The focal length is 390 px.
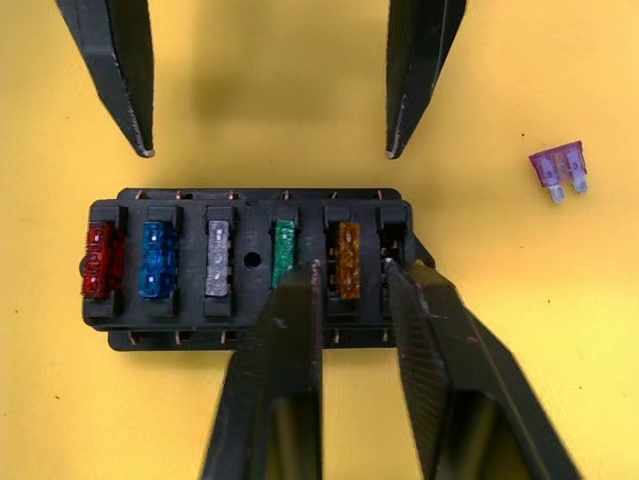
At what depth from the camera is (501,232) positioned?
0.445 ft

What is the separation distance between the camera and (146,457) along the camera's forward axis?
0.12m

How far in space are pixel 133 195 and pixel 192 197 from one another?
0.060ft

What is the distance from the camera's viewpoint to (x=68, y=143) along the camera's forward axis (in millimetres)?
133

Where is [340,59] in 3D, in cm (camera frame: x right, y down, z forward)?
(0.9, -6.6, 14.3)

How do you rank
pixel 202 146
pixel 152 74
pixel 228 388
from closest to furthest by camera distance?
pixel 228 388, pixel 152 74, pixel 202 146

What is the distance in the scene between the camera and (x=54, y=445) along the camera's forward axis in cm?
12.0

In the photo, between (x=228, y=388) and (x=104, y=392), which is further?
(x=104, y=392)

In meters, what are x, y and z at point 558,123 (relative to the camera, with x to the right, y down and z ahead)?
(0.089, -0.042, 0.142)

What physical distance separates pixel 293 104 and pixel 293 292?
3.15 inches

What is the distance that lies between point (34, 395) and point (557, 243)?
18.1 cm

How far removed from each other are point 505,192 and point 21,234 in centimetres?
16.6

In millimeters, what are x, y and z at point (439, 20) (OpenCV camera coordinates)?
(31, -54, 96)

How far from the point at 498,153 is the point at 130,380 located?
0.482 ft

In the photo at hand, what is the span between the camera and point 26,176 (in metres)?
0.13

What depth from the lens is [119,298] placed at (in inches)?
4.01

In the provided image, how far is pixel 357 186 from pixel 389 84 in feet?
0.12

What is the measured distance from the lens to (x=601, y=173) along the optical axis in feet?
0.46

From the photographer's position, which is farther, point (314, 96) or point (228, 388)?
point (314, 96)

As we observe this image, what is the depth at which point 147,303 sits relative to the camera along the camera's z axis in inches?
3.93

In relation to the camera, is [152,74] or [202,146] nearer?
[152,74]

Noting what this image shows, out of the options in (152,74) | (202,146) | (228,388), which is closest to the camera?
(228,388)

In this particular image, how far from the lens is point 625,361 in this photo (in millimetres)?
131
